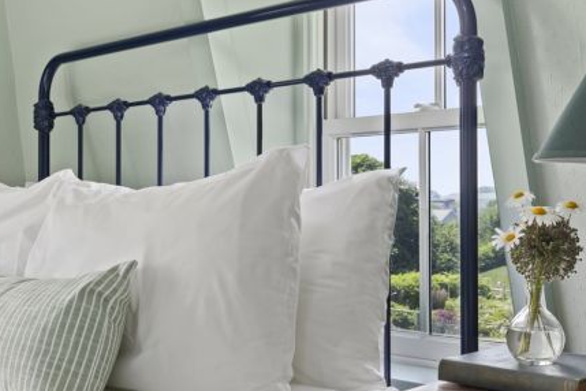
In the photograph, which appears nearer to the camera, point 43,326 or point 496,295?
point 43,326

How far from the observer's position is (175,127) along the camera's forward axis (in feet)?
8.24

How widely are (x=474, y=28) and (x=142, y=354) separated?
2.95 ft

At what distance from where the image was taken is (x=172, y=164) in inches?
98.8

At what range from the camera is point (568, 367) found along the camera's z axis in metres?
1.28

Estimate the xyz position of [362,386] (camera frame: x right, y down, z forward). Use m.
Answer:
(0.13, 0.36, 1.56)

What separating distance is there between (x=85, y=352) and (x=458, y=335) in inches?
39.9

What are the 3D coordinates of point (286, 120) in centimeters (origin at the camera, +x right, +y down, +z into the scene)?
(-2, -22, 239)

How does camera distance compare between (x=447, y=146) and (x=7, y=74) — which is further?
(x=7, y=74)

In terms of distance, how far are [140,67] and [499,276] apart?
1273 mm

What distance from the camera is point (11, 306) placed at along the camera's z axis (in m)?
1.50

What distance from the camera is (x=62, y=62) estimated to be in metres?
2.61

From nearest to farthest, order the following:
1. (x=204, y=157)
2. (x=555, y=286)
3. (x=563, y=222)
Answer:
(x=563, y=222), (x=555, y=286), (x=204, y=157)

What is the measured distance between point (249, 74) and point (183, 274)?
1.01 meters

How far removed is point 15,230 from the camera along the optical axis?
6.38ft

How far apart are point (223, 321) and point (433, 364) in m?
0.83

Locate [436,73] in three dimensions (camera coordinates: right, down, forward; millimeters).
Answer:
(374, -319, 2128)

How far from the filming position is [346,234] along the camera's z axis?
5.17 ft

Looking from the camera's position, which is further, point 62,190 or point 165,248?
point 62,190

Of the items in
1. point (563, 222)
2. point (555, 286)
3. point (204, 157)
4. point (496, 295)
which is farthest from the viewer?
point (204, 157)

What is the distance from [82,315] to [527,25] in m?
1.03

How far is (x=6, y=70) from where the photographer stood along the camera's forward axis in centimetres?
275

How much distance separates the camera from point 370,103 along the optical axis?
7.48 ft
